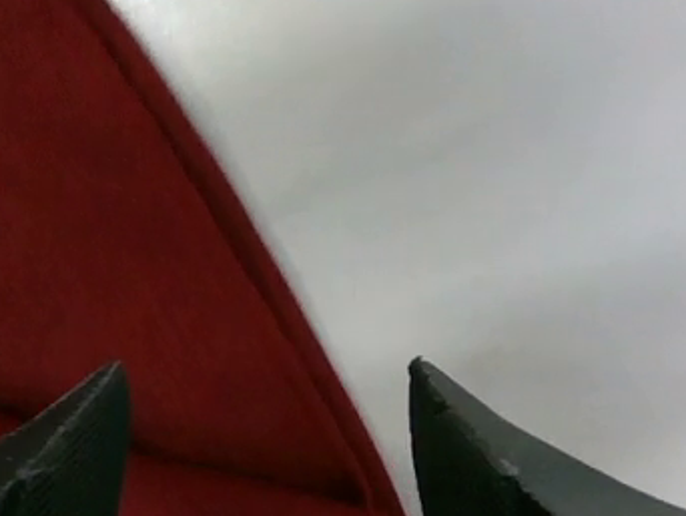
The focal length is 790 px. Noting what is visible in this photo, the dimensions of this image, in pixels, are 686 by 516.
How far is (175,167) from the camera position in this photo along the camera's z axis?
0.638ft

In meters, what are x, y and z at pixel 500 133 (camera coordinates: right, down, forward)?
(0.039, -0.031, 0.201)

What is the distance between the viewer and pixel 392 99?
198 millimetres

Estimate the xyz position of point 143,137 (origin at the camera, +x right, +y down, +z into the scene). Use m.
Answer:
(-0.050, -0.030, 0.193)

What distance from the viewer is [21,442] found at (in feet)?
0.335

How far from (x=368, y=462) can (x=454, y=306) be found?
1.85 inches

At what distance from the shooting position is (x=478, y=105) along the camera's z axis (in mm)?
200

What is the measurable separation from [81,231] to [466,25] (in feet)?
0.358

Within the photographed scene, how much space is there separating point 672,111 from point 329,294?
0.318 ft

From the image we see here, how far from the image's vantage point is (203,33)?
0.633 feet

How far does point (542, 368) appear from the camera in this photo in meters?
0.208

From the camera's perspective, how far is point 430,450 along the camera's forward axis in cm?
13.5

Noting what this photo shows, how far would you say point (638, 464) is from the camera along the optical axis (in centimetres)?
21.3

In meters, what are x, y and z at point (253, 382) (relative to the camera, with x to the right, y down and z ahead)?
(-0.023, 0.032, 0.202)

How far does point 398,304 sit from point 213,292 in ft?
0.155

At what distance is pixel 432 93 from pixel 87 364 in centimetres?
11.2

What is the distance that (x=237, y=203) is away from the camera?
0.197 meters

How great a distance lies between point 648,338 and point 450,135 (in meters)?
0.074
